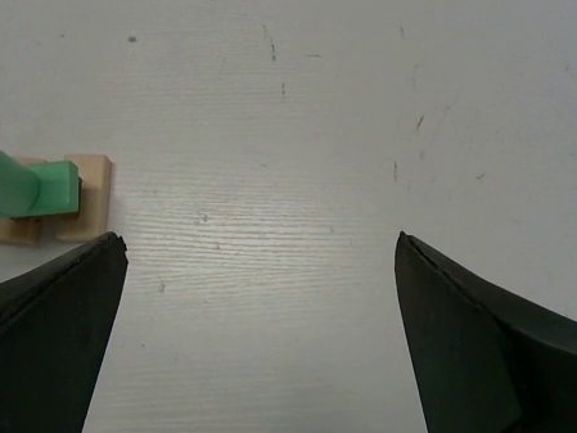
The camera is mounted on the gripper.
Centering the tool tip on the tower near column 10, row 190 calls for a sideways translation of 14 cm left.
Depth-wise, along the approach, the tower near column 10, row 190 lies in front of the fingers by 9 cm.
